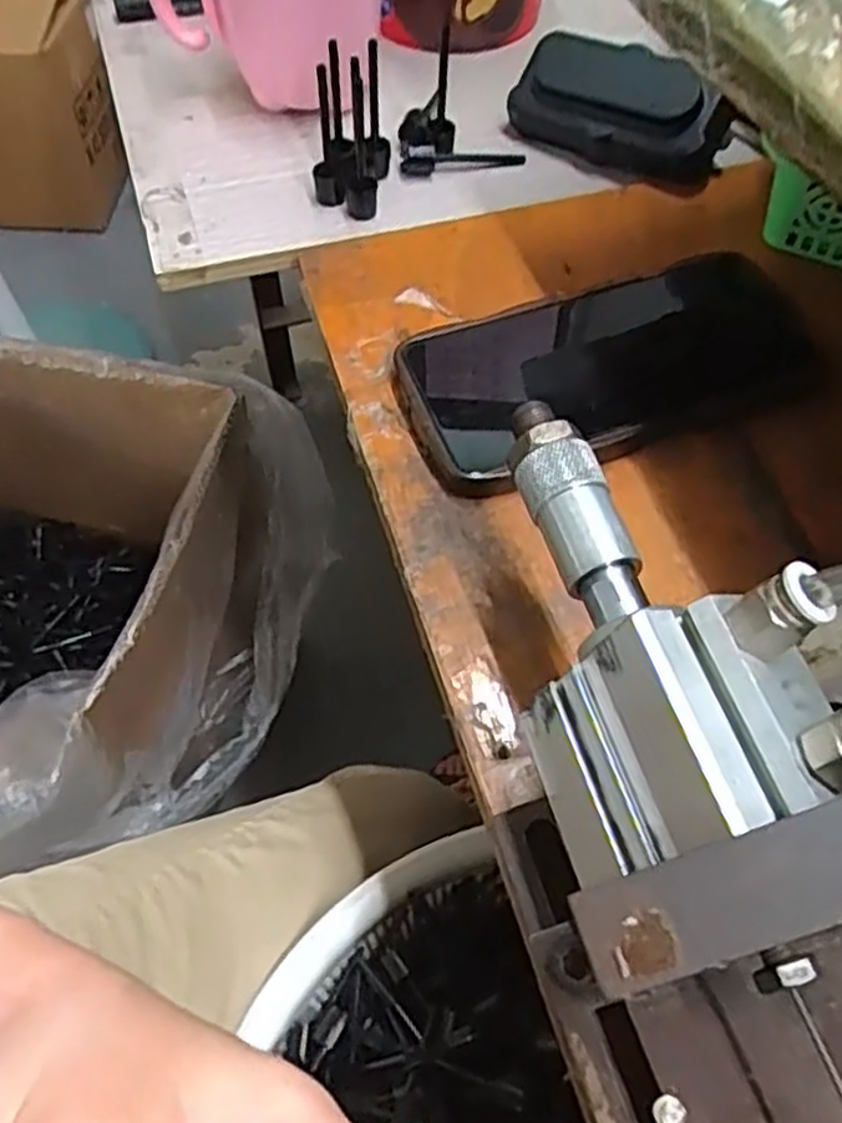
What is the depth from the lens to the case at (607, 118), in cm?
42.1
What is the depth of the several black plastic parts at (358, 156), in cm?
40.2
